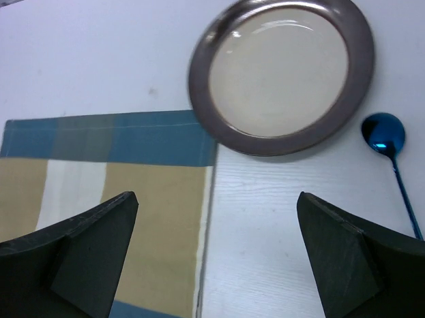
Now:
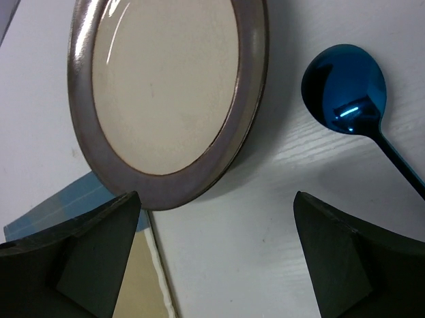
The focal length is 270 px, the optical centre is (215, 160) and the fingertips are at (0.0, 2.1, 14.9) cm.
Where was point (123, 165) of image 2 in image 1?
[219, 116]
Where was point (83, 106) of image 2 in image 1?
[200, 67]
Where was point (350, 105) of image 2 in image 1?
[382, 143]
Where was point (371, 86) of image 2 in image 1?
[396, 137]
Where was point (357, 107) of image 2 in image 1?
[385, 146]
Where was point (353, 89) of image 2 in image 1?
[386, 136]
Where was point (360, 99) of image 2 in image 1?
[388, 141]
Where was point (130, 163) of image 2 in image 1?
[224, 117]
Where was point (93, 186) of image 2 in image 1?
[167, 122]
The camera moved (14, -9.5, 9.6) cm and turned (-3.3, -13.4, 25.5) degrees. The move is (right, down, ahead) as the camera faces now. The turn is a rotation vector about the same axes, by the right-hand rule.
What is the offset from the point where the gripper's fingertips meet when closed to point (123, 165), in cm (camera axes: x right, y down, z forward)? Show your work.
Match in image 1: (219, 116)
Lens distortion: small
With the camera's turn undone = (219, 116) rotated by (3.3, 13.4, -25.5) degrees = (258, 88)
Parallax in x = 258 - 123 = 135 px
Pixels from centre = 258 - 215 = 43 px
Depth = (focal length * move right - pixels from centre * move ahead) / parallax = (270 * 14 - 43 * 9.6) / 135 = (3780 - 412.8) / 135 = 3367.2 / 135 = 24.9 cm
Right of the camera = (x - centre x) * depth / focal length = (123 - 215) * 24.9 / 270 = -8.5 cm
Down from the camera = (y - centre y) * depth / focal length = (165 - 160) * 24.9 / 270 = 0.5 cm
From the fingertips = (right, down, depth) - fingertips = (-8.5, 0.5, 24.9) - (0.0, 2.1, 14.9) = (-8.5, -1.6, 10.0) cm
Between the fingers? no
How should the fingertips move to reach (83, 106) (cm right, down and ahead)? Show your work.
Match in image 1: (200, 67)
Lens distortion: small
With the camera's turn undone = (200, 67) rotated by (3.3, 13.4, -25.5) degrees = (219, 52)
Parallax in x = 219 - 83 = 136 px
Pixels from centre = 219 - 215 = 4 px
Depth = (focal length * move right - pixels from centre * move ahead) / parallax = (270 * 14 - 4 * 9.6) / 136 = (3780 - 38.4) / 136 = 3741.6 / 136 = 27.5 cm
Right of the camera ~ -13.6 cm
Down from the camera ~ -5.5 cm
From the fingertips = (right, down, depth) - fingertips = (-13.6, -5.5, 27.5) - (0.0, 2.1, 14.9) = (-13.6, -7.6, 12.6) cm
Between the fingers? no
